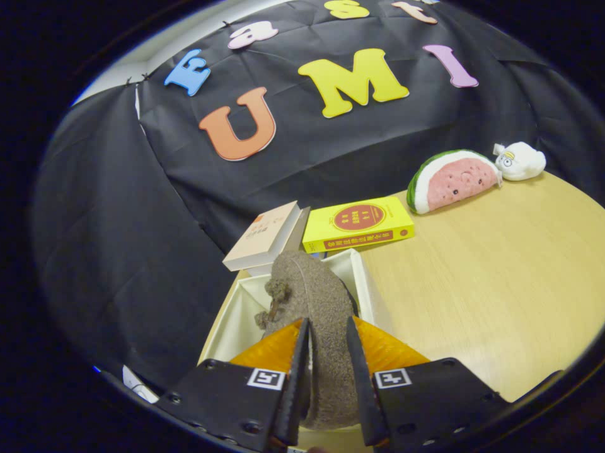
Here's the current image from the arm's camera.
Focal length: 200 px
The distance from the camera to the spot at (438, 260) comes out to 32.3 centimeters.
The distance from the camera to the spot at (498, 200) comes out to 36.0 centimeters.
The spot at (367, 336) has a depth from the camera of 10.4 centimeters.
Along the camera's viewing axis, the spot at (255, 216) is 91.1 centimeters out.
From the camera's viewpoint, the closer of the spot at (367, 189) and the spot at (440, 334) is the spot at (440, 334).
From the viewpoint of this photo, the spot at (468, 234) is 33.3 centimeters away.
